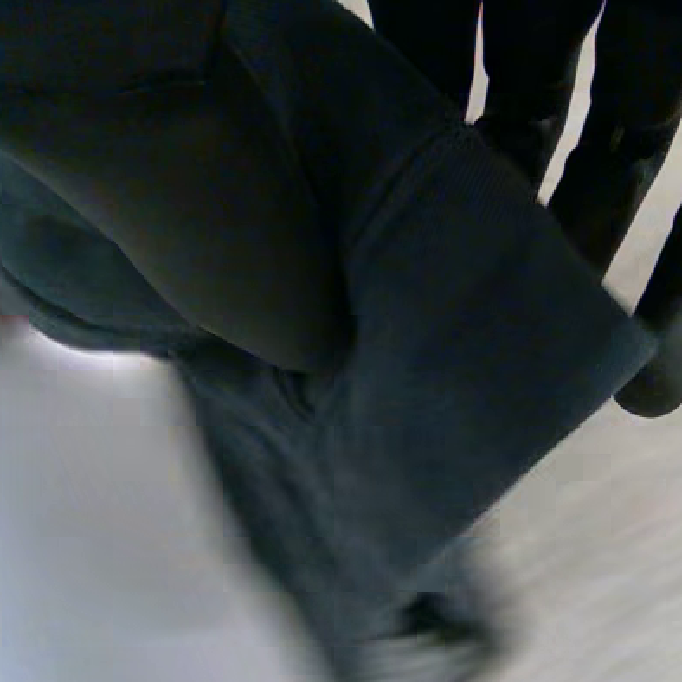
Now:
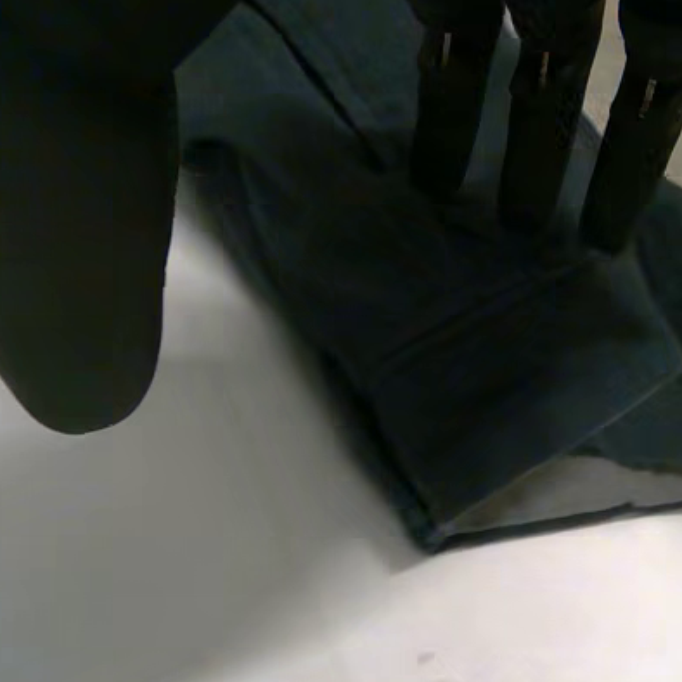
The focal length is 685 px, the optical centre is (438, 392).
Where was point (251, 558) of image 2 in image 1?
out of view
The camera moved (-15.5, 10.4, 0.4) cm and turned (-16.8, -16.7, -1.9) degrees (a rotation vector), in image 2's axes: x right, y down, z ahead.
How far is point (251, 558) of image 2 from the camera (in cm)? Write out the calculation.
Match in image 1: out of view, so can't triangulate
Depth by eye ≈ 17.2 cm
